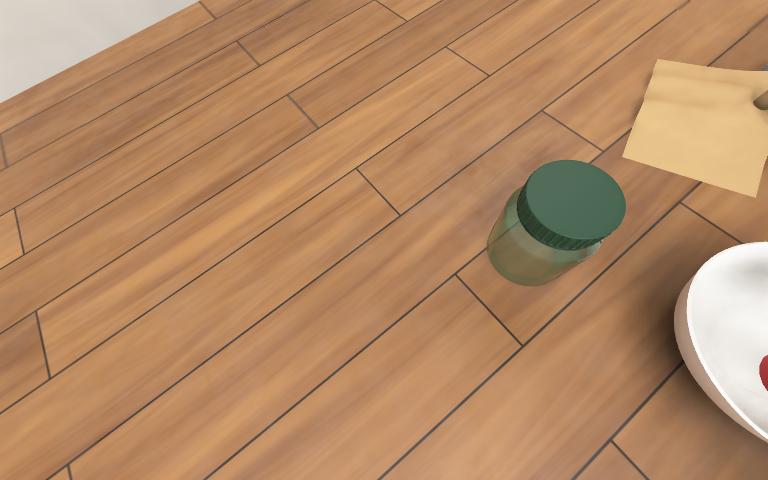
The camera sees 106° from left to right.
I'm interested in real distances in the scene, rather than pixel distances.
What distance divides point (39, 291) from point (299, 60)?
0.510 meters

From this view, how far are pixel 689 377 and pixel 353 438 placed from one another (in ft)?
1.061

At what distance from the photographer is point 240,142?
455 millimetres

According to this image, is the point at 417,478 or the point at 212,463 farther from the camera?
the point at 212,463

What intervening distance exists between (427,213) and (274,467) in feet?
1.026

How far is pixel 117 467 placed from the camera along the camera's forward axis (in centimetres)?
29.6

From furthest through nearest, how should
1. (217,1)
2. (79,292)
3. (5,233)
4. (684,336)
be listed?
(217,1) → (5,233) → (79,292) → (684,336)

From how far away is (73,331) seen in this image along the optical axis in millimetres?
359

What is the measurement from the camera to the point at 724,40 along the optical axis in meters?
0.433

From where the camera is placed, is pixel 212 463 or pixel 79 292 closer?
pixel 212 463

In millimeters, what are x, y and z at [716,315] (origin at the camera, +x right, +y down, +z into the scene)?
(326, 74, 286)

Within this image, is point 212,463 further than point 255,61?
No

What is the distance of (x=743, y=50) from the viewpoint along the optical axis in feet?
1.384

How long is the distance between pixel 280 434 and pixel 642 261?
42.4 centimetres

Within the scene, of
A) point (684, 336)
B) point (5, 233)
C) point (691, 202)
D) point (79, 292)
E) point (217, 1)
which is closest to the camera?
point (684, 336)

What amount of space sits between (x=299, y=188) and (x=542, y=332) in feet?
1.131

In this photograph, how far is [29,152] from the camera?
0.497 m

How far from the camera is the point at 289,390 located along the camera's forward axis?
1.008ft

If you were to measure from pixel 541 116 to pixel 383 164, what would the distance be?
0.234m

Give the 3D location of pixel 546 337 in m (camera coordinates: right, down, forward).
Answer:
(0.167, 0.100, 0.301)

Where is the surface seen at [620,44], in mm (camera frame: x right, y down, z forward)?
(365, -302, 452)

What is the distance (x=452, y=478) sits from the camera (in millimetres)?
264

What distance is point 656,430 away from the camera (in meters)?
0.262
